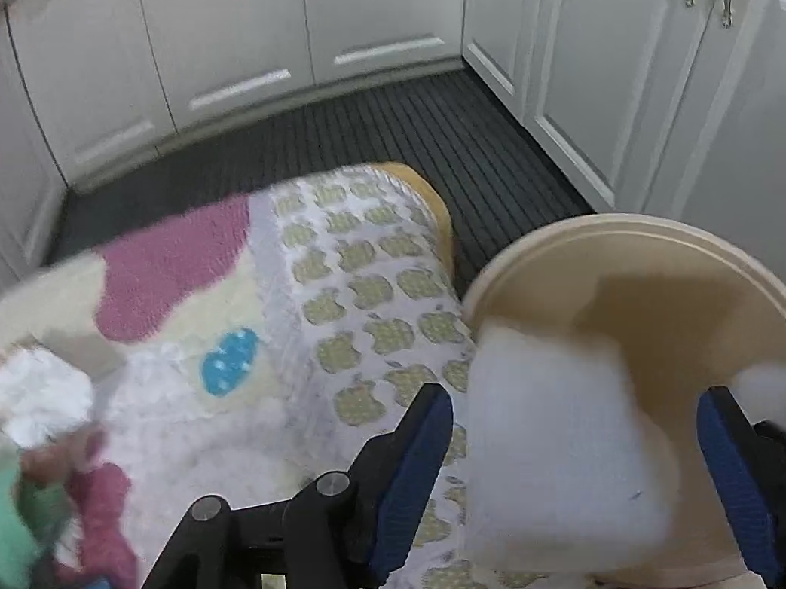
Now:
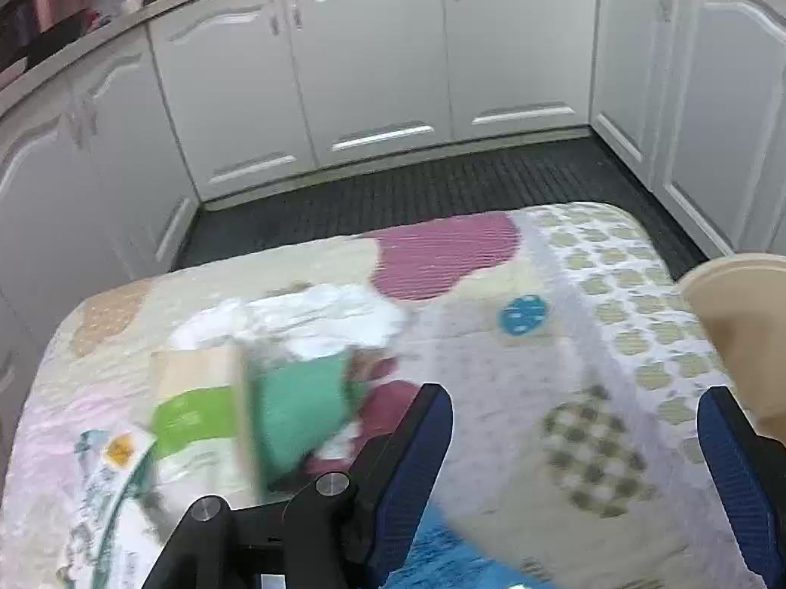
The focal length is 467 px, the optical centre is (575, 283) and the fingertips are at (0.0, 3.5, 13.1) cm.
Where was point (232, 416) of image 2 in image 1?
out of view
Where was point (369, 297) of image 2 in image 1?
[60, 363]
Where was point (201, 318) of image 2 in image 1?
out of view
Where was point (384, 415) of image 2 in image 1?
[100, 509]
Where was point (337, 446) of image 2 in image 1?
[67, 550]
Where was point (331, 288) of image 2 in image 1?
[27, 355]
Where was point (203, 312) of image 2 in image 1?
out of view
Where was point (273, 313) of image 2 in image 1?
out of view
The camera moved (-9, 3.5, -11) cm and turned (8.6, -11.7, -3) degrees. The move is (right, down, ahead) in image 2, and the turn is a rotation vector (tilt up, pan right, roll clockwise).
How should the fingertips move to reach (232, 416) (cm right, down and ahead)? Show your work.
Match in image 1: out of view, so can't triangulate
Depth ≈ 14.9 cm
Right of the camera ≈ -14.2 cm
Down from the camera ≈ 5.6 cm
From the fingertips = (right, down, depth) - fingertips = (-14.2, 5.6, 14.9) - (0.0, 3.5, 13.1) = (-14.2, 2.1, 1.8) cm
Would the fingertips close on that exact spot? no
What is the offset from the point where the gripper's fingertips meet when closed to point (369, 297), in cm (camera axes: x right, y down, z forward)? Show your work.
Match in image 1: (60, 363)
Lens distortion: too large to triangulate
Depth ≈ 25.2 cm
Right of the camera ≈ -11.9 cm
Down from the camera ≈ 0.8 cm
From the fingertips = (right, down, depth) - fingertips = (-11.9, 0.8, 25.2) - (0.0, 3.5, 13.1) = (-11.9, -2.7, 12.1) cm
Would the fingertips close on that exact spot? no
